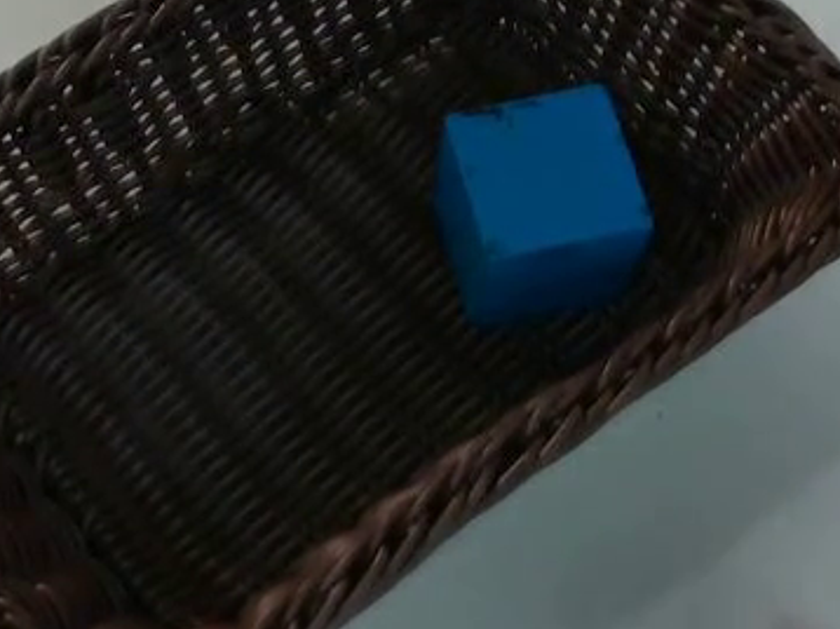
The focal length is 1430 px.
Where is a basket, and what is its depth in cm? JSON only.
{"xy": [125, 325], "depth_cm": 45.9}
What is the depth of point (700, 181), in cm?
47.2
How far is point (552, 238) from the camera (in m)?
0.404
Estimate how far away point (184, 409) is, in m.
0.447
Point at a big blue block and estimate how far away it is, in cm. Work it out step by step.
Location: (547, 221)
Endpoints: (518, 103), (566, 311)
Size in the image = sqrt((566 - 518)^2 + (311 - 103)^2) = 213 px
Physical size ≈ 6.6 cm
Distance from the camera = focal length * physical size / size in the image = 1430 * 6.6 / 213 = 44.3 cm
